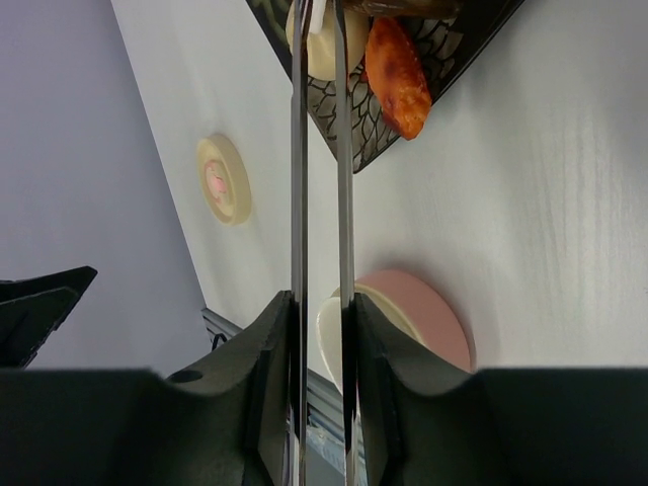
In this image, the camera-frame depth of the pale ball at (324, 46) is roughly 9.2 inches.
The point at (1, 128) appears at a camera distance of 25.5 inches.
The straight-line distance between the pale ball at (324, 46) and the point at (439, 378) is 8.6 inches.
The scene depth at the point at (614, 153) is 6.7 inches.
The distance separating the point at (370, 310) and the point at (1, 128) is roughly 31.2 inches.
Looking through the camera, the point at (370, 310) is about 4.7 inches away.
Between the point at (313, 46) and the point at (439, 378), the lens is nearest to the point at (439, 378).
